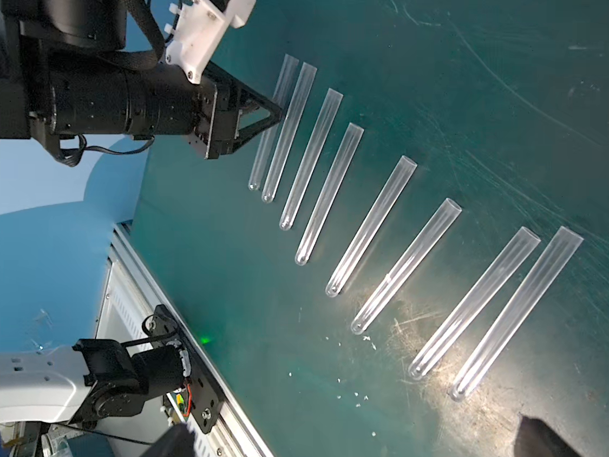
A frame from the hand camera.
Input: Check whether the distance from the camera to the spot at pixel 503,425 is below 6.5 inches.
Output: no
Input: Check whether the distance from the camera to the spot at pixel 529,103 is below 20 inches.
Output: yes
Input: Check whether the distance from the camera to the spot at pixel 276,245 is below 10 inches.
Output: no
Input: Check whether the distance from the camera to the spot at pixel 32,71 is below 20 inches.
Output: yes
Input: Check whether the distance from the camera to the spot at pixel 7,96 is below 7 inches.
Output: no
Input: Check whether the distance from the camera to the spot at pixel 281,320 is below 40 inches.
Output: yes
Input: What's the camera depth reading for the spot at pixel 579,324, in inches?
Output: 8.7 inches
